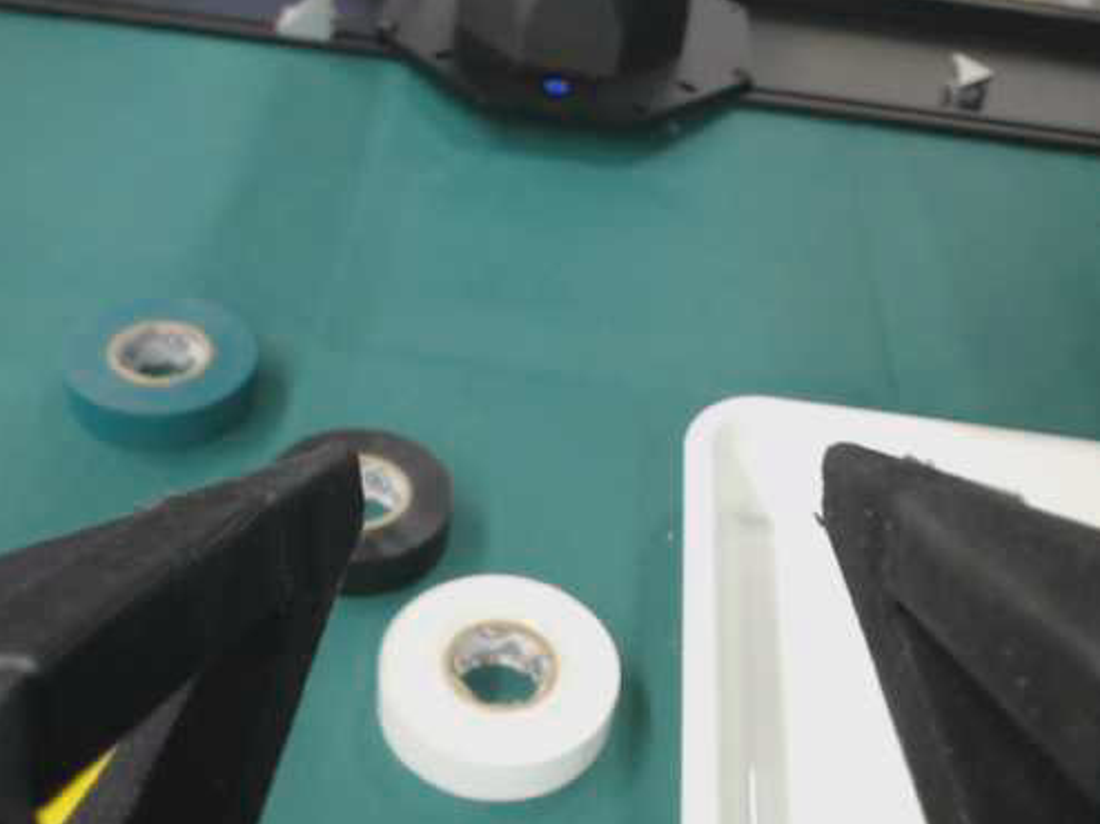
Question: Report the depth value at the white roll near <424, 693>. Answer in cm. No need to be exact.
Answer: Approximately 44 cm

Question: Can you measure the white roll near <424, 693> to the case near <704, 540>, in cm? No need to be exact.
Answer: Approximately 11 cm

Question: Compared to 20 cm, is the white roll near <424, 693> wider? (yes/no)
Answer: No

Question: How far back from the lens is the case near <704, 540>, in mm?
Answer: Approximately 479 mm

